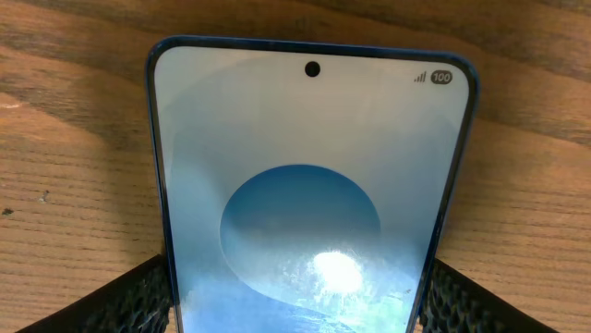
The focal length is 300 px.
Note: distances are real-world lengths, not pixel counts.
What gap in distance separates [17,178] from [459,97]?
0.120 m

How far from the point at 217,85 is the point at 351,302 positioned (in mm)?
71

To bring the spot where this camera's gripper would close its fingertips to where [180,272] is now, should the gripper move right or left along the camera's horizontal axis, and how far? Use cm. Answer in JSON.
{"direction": "left", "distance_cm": 3.3}

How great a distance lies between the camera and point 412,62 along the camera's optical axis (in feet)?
0.217

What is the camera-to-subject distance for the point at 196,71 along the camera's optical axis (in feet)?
0.220

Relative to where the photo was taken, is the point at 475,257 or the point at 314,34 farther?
the point at 475,257

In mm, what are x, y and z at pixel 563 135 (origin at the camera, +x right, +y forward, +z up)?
(72, 80, 8)

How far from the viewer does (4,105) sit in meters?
0.077

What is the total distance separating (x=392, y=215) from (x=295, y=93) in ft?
0.133

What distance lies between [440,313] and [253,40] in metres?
0.086

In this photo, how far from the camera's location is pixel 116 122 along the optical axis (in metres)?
0.079

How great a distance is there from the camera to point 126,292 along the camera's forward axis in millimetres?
71

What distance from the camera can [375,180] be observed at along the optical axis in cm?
7.6

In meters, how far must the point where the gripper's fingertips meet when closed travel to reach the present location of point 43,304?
0.087

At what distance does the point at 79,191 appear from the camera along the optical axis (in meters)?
0.086

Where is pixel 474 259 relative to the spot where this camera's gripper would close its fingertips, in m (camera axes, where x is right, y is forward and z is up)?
(0.058, 0.000, 0.004)

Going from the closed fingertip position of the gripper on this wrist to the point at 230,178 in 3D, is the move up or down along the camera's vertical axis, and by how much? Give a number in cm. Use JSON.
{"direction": "up", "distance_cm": 3.1}

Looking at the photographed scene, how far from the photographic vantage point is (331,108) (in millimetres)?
70

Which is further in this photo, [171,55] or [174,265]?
[174,265]

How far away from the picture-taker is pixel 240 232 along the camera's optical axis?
8.1 cm

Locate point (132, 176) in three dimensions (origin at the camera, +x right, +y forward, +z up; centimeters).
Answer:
(-4.7, 8.4, -0.3)

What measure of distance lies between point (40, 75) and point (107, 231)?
0.046 meters

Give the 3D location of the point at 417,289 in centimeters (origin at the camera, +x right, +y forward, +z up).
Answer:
(3.5, 8.8, -3.6)

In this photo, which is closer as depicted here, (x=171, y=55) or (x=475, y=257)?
(x=171, y=55)
